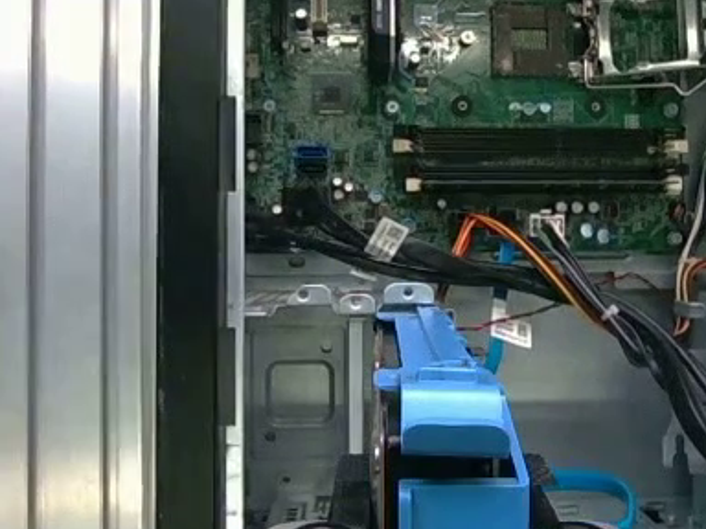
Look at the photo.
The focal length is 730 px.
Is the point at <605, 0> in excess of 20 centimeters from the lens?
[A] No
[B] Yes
[B]

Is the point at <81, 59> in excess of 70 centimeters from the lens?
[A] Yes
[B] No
[B]

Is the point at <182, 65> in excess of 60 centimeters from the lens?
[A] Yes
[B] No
[B]

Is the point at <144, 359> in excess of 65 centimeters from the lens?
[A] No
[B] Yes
[A]

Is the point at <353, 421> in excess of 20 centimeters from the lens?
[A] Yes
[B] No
[A]

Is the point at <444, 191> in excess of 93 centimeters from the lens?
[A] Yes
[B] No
[B]

